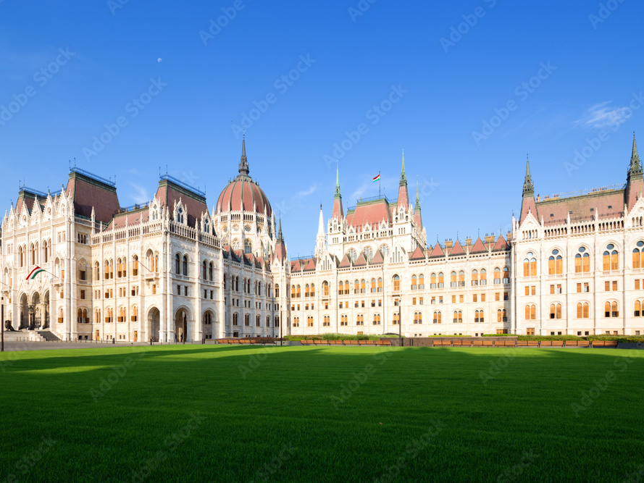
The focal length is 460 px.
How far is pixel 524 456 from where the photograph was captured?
7.06m

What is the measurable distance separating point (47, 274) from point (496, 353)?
6345cm

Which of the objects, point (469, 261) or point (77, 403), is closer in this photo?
point (77, 403)

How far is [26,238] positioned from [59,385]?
6711 centimetres

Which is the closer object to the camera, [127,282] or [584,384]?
[584,384]

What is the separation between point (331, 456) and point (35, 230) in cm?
7614

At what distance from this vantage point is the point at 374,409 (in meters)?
10.5

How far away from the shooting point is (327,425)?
888 cm

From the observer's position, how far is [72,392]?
41.9 ft

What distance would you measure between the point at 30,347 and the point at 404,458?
47.1 meters

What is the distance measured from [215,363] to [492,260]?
6070 cm

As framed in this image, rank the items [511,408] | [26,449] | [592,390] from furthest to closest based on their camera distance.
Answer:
1. [592,390]
2. [511,408]
3. [26,449]

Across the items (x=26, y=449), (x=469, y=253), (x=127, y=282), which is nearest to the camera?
(x=26, y=449)

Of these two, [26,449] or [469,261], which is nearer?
[26,449]

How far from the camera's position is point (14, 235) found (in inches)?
2801

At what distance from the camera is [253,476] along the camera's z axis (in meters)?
6.30

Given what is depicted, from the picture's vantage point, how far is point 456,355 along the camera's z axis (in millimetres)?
29589

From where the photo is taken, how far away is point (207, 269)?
70110 mm

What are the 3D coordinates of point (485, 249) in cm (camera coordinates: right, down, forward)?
(2701, 133, 7561)

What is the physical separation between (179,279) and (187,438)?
195 feet

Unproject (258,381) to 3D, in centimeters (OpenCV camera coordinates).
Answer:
(-212, 472, 1525)

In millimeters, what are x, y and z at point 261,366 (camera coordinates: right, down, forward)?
(-2766, 5758, 20865)

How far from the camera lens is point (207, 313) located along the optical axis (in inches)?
2755
